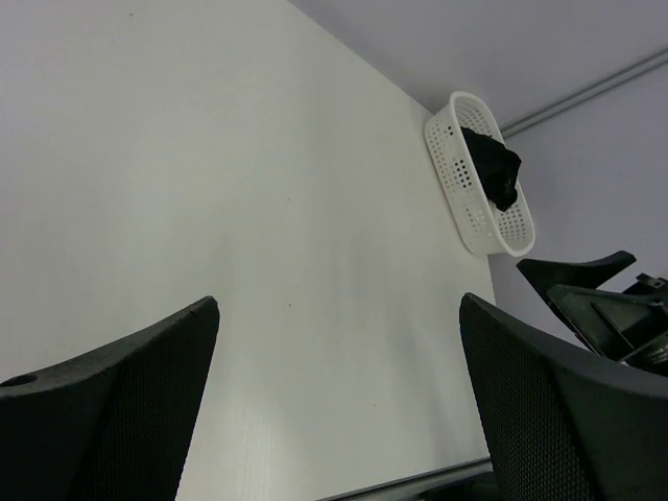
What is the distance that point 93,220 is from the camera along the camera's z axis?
353 mm

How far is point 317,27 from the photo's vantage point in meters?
0.684

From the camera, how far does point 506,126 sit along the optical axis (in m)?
1.000

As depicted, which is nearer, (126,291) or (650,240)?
(126,291)

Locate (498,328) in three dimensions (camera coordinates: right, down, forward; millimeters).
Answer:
(44, 21, 112)

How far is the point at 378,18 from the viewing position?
2.288ft

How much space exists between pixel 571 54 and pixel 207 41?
69.6cm

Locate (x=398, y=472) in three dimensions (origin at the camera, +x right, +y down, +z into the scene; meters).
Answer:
(0.076, 0.287, 0.530)

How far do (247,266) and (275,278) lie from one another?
3.7 cm

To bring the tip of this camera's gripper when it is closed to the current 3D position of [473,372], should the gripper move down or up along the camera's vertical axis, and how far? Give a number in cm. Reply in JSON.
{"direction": "down", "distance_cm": 2.1}

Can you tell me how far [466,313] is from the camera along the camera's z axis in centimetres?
14.1

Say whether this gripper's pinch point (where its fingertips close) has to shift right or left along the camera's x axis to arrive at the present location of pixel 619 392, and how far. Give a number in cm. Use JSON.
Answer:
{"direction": "right", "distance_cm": 4.6}

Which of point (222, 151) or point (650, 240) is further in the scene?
point (650, 240)

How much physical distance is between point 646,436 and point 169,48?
1.746ft

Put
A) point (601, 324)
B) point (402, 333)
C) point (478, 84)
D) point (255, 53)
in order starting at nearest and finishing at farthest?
point (601, 324) < point (255, 53) < point (402, 333) < point (478, 84)

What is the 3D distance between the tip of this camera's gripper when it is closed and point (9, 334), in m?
0.280

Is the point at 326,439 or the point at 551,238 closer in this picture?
the point at 326,439

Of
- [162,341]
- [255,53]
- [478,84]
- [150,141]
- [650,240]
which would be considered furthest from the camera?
[478,84]

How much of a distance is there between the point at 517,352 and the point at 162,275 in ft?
1.156

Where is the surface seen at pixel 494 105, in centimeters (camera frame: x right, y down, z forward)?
(35.4, -33.5, 93.2)

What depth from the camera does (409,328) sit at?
2.078ft

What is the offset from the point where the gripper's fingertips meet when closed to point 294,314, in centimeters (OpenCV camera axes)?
(-5.1, 5.5, 33.3)

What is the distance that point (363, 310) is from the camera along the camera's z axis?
1.869ft

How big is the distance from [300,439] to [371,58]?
0.671 metres

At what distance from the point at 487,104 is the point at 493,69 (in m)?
0.114

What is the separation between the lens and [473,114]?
0.907 m

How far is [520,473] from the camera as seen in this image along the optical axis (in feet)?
0.325
